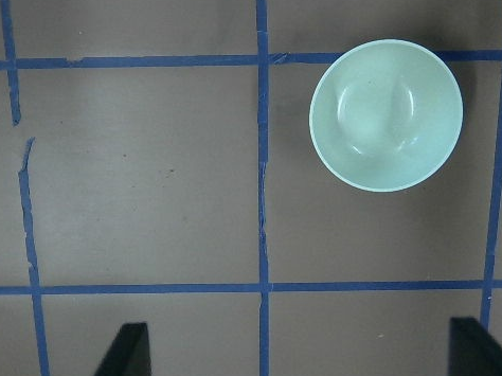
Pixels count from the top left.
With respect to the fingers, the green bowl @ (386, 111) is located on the right.
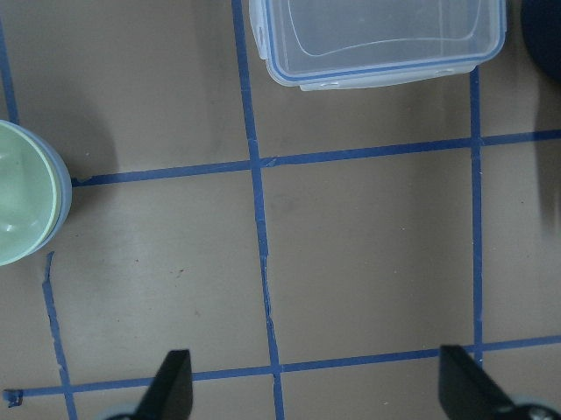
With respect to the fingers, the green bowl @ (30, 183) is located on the left.
